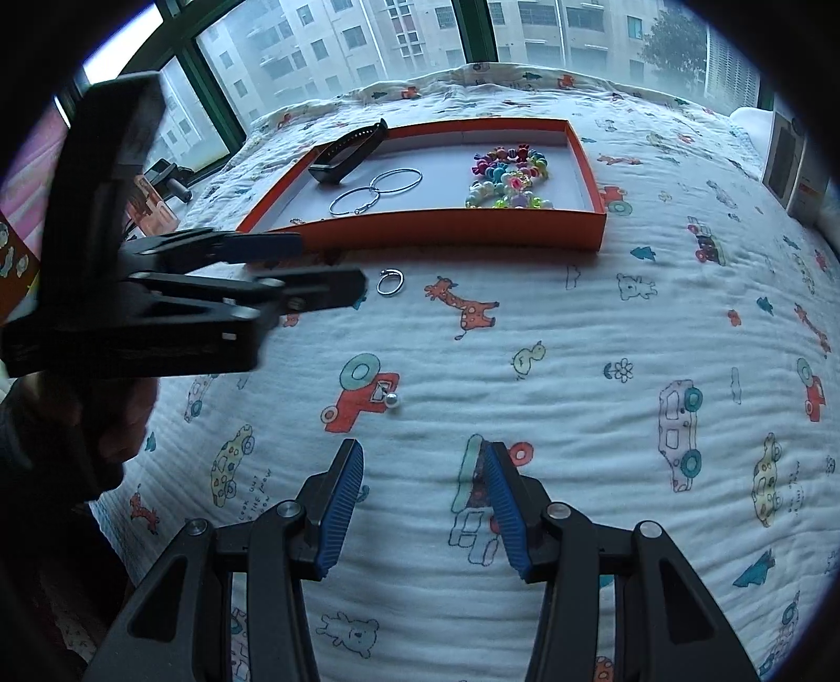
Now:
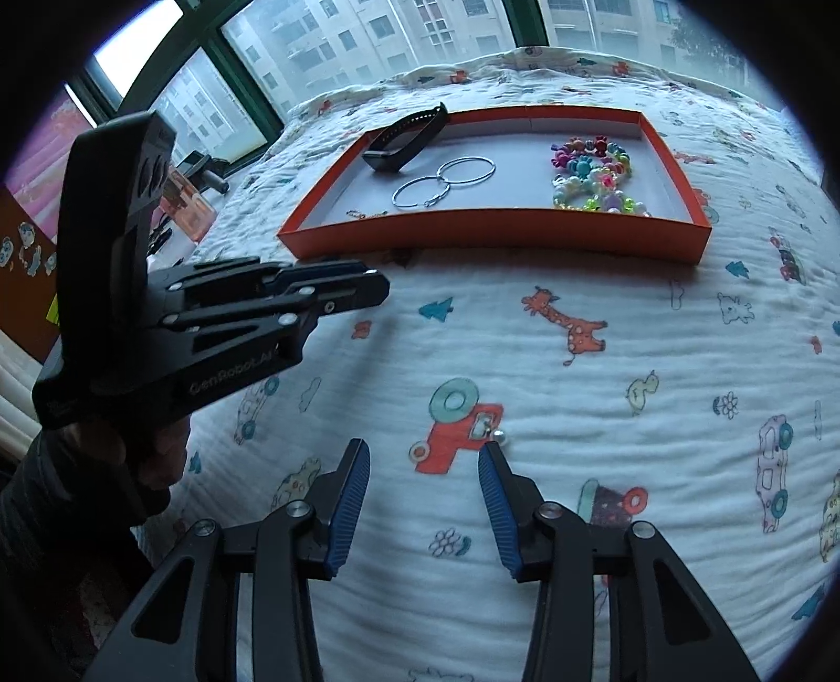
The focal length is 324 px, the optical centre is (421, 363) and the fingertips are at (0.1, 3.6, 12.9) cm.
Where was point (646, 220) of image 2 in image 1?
[544, 213]
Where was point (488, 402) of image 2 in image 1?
[387, 372]
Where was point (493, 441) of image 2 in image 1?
[384, 400]
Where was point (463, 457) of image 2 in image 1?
[364, 417]
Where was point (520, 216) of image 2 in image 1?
[433, 217]
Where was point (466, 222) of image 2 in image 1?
[387, 224]
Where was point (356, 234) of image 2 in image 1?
[295, 238]
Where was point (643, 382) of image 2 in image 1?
[530, 351]
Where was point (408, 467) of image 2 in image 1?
[320, 428]
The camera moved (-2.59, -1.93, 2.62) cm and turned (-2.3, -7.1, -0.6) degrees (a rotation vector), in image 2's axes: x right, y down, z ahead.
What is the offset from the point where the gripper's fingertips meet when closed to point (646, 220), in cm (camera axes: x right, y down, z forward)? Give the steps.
Match in image 1: (544, 213)
Lens distortion: too large to triangulate
Depth ~ 12.2 cm
Right of the camera ~ 11.3 cm
Down from the camera ~ -7.2 cm
From the fingertips = (right, down, depth) - fingertips = (11.3, -7.2, 12.2) - (0.1, 3.6, 12.9) = (11.2, -10.8, -0.7) cm
Would the fingertips close on that exact spot? no
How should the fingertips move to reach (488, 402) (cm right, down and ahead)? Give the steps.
Match in image 1: (387, 372)
Lens distortion: small
With the camera's turn undone = (387, 372) rotated by (2.3, 7.1, 0.6) degrees = (427, 359)
Disparity in x = 427 - 488 = -61 px
Pixels from centre = 427 - 421 = 6 px
Depth = (focal length * move right - pixels from centre * move ahead) / disparity = (324 * (-2.59) - 6 * 2.62) / (-61) = (-839.16 - 15.72) / (-61) = -854.88 / (-61) = 14.0 cm
Right of the camera ~ 3.0 cm
Down from the camera ~ 1.8 cm
From the fingertips = (right, down, depth) - fingertips = (3.0, 1.8, 14.0) - (0.1, 3.6, 12.9) = (2.9, -1.8, 1.1) cm
Would the fingertips close on that exact spot? no
